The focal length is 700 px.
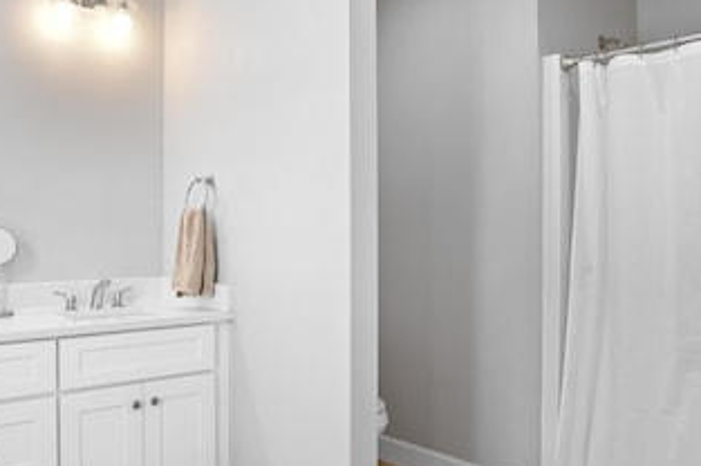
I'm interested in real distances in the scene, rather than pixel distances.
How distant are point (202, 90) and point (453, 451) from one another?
2.01 metres

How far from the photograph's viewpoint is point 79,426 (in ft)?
7.59

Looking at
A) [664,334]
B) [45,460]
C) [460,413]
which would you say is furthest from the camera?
[460,413]

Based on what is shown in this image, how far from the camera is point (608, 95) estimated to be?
2.91 metres

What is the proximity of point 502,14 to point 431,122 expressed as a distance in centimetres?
58

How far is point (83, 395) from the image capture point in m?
2.33

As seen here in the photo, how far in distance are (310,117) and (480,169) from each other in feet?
3.65

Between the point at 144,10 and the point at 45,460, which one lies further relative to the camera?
the point at 144,10

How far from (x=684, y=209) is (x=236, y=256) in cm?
168

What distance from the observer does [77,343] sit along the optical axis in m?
2.31

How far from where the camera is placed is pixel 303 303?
245 centimetres

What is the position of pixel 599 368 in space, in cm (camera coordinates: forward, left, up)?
(291, -98, -54)

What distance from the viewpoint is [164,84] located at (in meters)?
3.13

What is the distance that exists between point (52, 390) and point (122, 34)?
5.22 ft

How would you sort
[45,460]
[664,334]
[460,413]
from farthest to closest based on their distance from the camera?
[460,413] → [664,334] → [45,460]

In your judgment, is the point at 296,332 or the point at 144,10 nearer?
the point at 296,332

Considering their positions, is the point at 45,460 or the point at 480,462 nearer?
the point at 45,460

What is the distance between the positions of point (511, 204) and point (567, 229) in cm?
26

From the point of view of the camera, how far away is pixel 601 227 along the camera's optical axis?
2.91 metres

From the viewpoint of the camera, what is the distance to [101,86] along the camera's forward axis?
2940mm

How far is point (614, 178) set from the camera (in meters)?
2.90

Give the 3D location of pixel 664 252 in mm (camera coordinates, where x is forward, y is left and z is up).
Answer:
(2777, -1164, -72)

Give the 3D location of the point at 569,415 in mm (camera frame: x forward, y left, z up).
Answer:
(2961, -880, -746)
